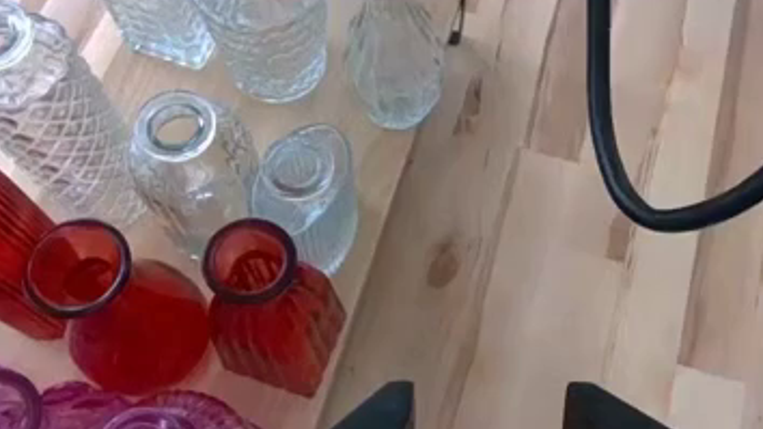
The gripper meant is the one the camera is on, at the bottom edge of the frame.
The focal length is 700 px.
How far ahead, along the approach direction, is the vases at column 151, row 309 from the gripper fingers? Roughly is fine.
Approximately 202 mm.
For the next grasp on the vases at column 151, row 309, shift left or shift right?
Left.
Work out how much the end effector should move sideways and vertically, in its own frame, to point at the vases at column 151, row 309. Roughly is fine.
142 mm left and 61 mm down.
